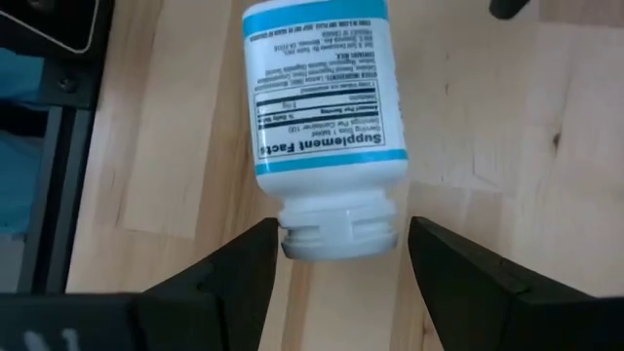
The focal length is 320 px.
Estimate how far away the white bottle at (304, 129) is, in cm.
9.7
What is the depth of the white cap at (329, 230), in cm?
9.5
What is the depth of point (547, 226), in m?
0.124
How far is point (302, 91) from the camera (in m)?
0.094
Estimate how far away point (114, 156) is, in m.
0.136
